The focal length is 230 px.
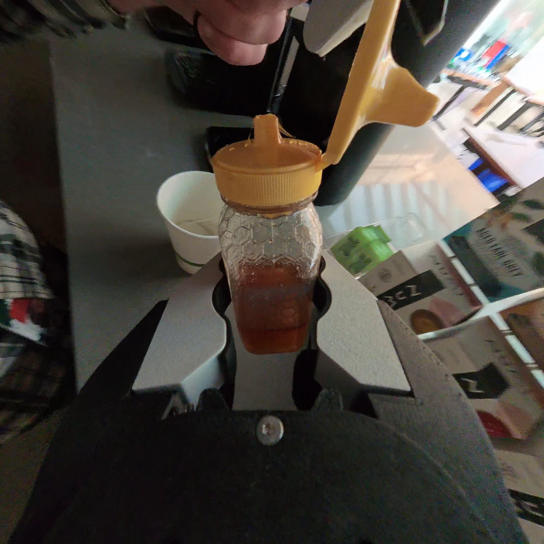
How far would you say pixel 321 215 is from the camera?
0.441 meters

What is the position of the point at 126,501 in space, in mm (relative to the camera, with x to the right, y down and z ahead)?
(-25, 40, 40)

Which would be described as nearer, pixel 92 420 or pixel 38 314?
pixel 92 420

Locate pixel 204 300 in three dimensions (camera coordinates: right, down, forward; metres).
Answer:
(-0.027, 0.011, 0.091)

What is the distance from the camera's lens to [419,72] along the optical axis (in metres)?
0.278

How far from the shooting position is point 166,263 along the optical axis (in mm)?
305

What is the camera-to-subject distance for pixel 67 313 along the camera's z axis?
0.285 meters

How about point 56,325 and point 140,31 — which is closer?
point 56,325

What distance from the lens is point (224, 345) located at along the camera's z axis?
0.072m

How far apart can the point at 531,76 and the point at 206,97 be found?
5.640 metres

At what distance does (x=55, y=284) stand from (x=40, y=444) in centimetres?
88.5

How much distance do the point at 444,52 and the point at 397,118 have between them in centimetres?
29.1

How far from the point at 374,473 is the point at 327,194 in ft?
1.446

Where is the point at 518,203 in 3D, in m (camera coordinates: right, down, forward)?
(0.226, -0.062, 0.209)

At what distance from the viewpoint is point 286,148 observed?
77 millimetres

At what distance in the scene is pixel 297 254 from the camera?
0.292ft

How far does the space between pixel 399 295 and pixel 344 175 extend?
0.253 metres

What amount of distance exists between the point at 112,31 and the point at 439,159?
93.2 cm

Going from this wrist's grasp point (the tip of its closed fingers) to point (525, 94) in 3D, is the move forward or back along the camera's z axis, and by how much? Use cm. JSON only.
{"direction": "forward", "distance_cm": 331.3}

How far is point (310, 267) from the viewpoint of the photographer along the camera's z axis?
0.095 metres

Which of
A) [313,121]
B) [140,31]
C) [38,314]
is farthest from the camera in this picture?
[140,31]

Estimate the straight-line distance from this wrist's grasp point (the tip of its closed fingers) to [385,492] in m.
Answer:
0.126

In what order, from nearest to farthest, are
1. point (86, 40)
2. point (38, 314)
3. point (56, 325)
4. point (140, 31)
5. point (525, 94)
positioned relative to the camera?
point (38, 314) → point (56, 325) → point (86, 40) → point (140, 31) → point (525, 94)

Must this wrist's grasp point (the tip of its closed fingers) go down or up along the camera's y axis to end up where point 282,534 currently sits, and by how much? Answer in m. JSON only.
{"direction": "down", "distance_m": 0.057}

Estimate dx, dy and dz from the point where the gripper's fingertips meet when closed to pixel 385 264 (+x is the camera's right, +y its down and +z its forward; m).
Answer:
(0.125, 0.007, 0.100)

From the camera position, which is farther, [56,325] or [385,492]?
[56,325]

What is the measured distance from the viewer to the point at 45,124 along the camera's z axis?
1.592 meters
